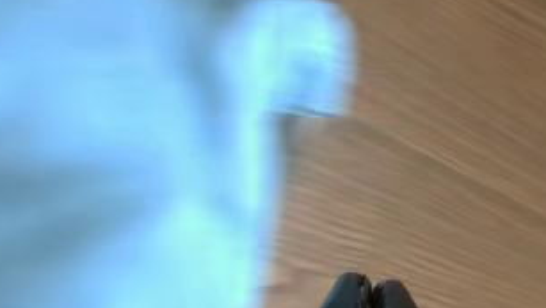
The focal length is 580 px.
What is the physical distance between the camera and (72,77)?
0.532 ft

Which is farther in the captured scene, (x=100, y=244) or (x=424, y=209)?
(x=424, y=209)

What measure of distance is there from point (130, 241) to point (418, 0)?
25.4cm

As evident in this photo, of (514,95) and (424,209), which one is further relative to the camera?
(514,95)

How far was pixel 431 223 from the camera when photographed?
358 mm

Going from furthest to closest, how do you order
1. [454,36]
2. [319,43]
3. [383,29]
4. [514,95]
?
1. [514,95]
2. [454,36]
3. [383,29]
4. [319,43]

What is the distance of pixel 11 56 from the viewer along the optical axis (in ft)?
0.517

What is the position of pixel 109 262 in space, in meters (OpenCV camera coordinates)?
(-0.043, 0.029, 0.170)

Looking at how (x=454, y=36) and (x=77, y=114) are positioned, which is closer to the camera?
(x=77, y=114)

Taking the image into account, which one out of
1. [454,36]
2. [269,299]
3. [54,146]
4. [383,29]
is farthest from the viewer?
[454,36]

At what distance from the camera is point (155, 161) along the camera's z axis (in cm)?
17.3

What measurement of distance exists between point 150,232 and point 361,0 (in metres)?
0.210

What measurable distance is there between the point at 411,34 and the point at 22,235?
0.257 metres

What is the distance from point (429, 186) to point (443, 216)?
23 millimetres

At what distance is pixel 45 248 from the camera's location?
6.47 inches

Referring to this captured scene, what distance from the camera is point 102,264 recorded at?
16.9 cm

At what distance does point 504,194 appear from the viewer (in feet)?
1.291

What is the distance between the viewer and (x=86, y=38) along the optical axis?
16.3 centimetres

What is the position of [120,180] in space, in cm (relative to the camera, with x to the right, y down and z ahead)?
(-4.1, 0.7, 16.9)

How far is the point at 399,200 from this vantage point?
13.55 inches

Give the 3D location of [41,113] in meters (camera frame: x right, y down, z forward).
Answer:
(-0.058, -0.011, 0.161)

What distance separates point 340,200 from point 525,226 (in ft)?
0.561

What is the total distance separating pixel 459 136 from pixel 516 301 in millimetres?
131
